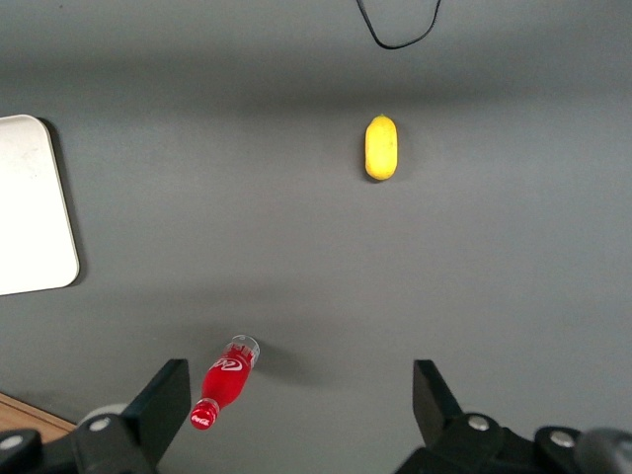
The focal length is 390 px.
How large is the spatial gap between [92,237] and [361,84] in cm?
45.9

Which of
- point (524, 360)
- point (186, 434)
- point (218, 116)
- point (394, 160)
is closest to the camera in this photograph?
point (394, 160)

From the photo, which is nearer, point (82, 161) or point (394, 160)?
point (394, 160)

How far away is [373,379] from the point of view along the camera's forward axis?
613 millimetres

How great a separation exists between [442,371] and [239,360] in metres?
0.321

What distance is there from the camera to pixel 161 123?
0.567 meters

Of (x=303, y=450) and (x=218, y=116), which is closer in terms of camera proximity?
(x=218, y=116)

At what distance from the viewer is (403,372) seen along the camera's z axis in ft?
2.026

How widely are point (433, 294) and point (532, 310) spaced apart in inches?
5.93

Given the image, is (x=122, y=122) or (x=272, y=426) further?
(x=272, y=426)

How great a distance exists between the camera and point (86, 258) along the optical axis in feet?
1.971

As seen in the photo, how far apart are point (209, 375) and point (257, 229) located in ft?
0.690

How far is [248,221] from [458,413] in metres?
0.501

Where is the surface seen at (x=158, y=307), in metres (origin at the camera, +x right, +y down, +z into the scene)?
(-0.253, 0.114, 0.609)

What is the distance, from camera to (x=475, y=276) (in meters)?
0.584

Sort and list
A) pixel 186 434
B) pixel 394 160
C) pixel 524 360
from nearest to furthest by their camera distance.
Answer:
pixel 394 160
pixel 524 360
pixel 186 434

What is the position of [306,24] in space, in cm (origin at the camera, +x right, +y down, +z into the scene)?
(-2.1, -28.7, 53.7)

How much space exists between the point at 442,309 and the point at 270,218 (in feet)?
0.965

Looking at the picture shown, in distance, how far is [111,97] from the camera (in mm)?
564

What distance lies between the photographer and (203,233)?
58.7 cm

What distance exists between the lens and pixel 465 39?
536mm

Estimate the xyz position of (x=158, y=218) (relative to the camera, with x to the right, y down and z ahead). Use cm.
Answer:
(-24.4, -2.3, 58.7)

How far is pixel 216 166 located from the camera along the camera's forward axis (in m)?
0.572
